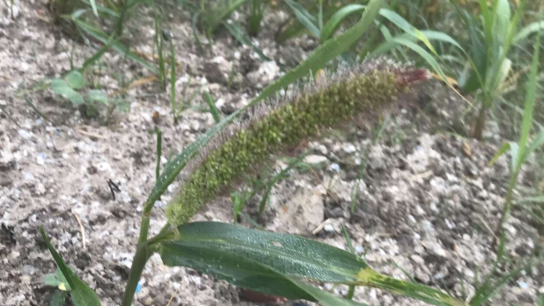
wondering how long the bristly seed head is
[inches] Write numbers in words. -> Three inches.
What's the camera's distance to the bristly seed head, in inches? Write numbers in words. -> Nine inches.
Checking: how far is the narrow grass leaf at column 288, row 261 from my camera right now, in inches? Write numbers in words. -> Ten inches.
